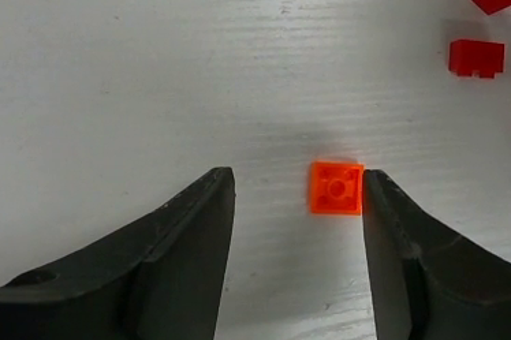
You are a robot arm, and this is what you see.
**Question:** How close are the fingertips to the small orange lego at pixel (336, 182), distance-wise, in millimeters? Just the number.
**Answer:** 19

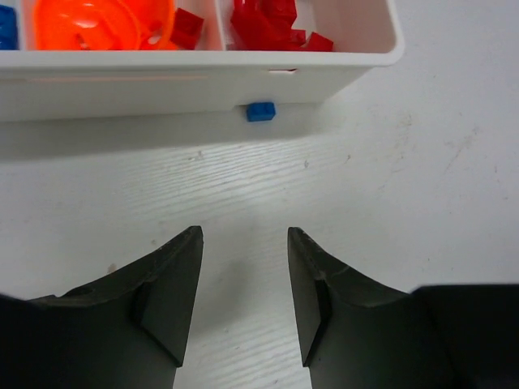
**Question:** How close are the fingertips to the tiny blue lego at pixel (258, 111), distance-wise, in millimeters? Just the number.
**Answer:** 82

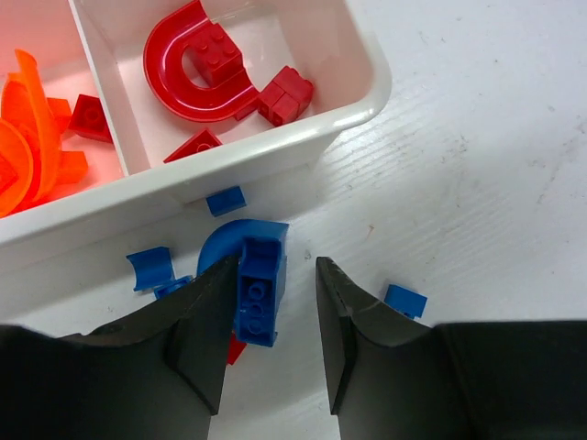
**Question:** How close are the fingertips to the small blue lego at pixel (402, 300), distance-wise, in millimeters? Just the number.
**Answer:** 56

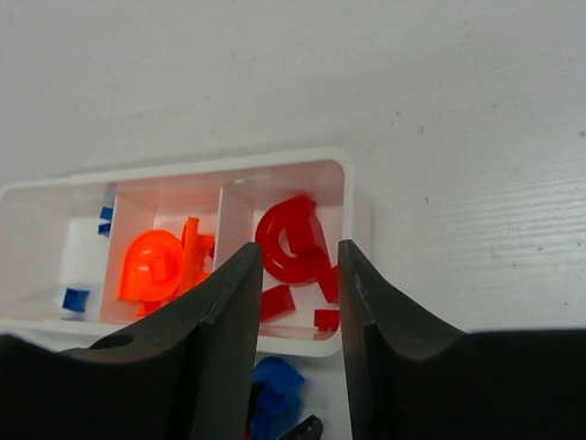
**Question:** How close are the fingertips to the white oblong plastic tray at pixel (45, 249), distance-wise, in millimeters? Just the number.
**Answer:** 303

